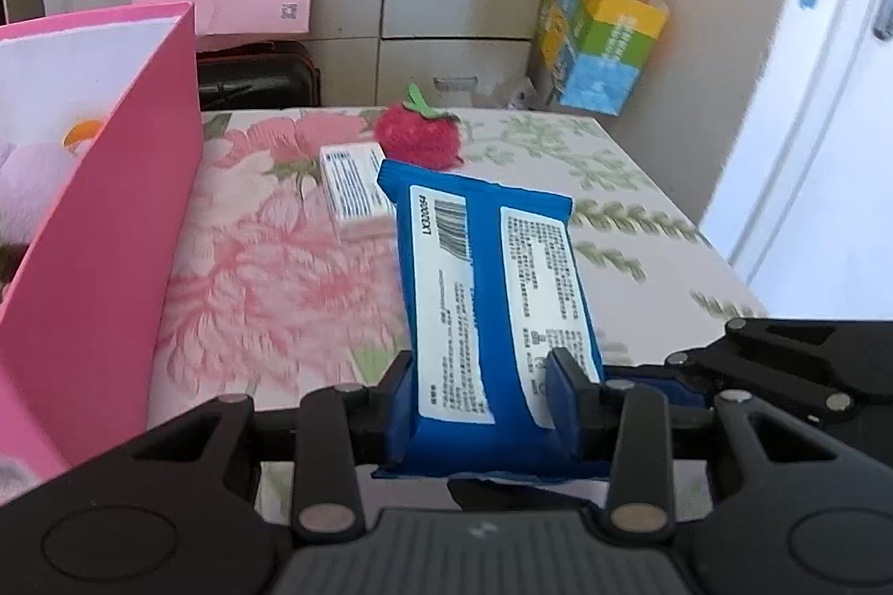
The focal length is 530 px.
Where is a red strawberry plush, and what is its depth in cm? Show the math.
Pixel: (420, 136)
Edges: (383, 111), (460, 163)
Apparent span = √((460 - 383)² + (163 - 111)²) = 93 px
Physical span ≈ 6.7 cm
Distance from the camera = focal length × physical span / apparent span = 530 × 6.7 / 93 = 38.2 cm
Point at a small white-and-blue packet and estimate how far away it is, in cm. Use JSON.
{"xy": [356, 182], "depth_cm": 31.2}
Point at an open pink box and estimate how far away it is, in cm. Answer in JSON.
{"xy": [117, 200], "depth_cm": 17.2}
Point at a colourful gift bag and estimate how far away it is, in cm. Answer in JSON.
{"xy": [599, 36], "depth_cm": 70.8}
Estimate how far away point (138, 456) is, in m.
0.07
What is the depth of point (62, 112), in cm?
29.4
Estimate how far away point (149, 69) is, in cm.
20.5
